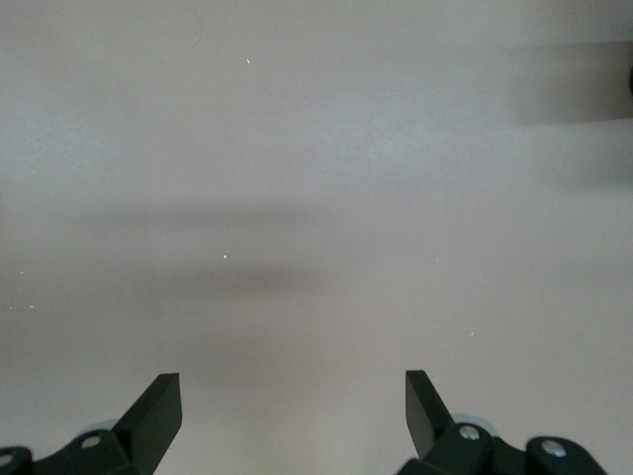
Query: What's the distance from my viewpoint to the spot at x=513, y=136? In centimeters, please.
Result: around 52.9 cm
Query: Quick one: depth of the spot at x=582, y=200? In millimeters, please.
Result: around 543 mm
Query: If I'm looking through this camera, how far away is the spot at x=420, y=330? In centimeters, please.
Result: around 58.4 cm
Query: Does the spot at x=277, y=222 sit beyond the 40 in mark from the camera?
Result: no
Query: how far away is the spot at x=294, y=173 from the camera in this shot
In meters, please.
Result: around 0.547 m
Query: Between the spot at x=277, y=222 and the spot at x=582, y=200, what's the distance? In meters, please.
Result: around 0.439 m
